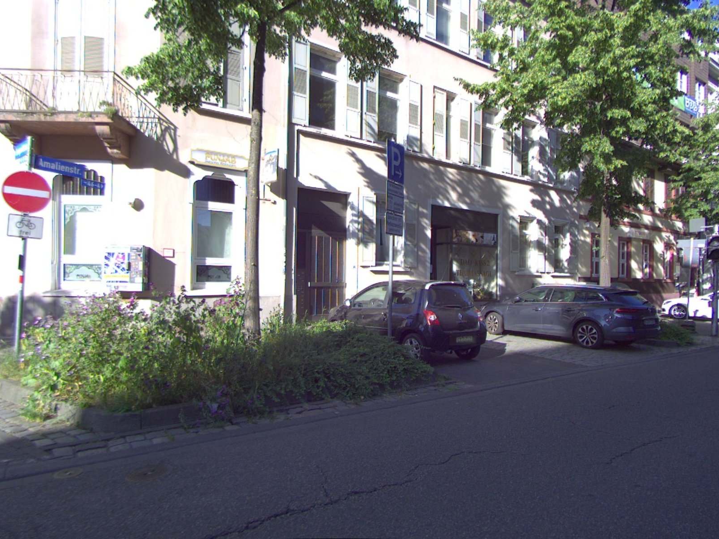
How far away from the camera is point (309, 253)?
43.7ft

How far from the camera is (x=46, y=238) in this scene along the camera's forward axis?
10262 millimetres

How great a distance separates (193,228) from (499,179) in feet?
40.9

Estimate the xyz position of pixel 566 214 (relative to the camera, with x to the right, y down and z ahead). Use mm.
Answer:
(9701, -2474, 21270)

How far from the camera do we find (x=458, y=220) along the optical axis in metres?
17.0

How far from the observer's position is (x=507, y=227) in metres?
18.5

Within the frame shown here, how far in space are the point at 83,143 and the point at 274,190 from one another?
15.5 feet

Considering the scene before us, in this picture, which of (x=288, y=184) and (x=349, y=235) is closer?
(x=288, y=184)

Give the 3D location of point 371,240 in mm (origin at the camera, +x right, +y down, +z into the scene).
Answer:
(366, -878, 14310)

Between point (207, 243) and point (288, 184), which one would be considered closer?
point (207, 243)

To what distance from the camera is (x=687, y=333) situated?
12474 millimetres

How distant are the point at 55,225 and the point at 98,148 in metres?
2.09

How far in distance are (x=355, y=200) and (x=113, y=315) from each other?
955 centimetres

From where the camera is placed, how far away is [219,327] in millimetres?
6205

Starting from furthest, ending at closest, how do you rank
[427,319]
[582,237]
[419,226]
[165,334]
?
[582,237]
[419,226]
[427,319]
[165,334]

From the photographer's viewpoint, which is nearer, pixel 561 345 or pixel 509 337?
pixel 561 345

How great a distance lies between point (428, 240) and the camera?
1733 centimetres

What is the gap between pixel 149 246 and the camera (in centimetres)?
1043

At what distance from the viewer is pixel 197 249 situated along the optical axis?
11378 mm

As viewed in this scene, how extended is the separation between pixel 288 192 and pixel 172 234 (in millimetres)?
3426

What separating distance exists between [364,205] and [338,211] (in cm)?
85

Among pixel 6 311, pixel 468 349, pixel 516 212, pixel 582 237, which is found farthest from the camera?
pixel 582 237

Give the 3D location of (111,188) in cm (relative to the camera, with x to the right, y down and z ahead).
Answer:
(-594, -185, 1035)
